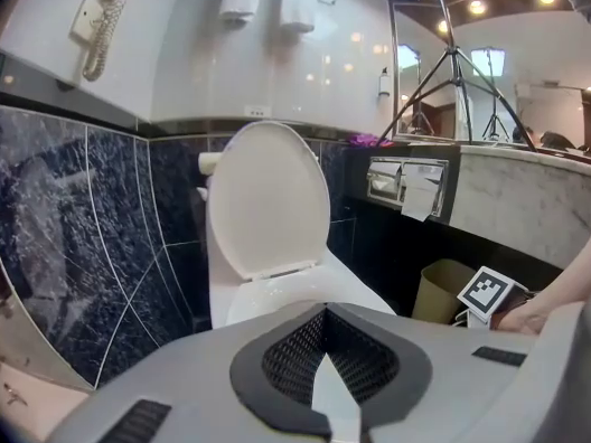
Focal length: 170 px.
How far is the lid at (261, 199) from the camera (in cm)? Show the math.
Physical size ≈ 34.9 cm
Opposite edges: (209, 212), (326, 184)
Size in the image = √((326 - 209)² + (212 - 184)²) = 120 px
Depth = focal length · physical size / size in the image = 170 · 34.9 / 120 = 49.4 cm
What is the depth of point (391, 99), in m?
0.830
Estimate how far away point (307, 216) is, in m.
0.524
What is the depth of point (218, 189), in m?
0.399
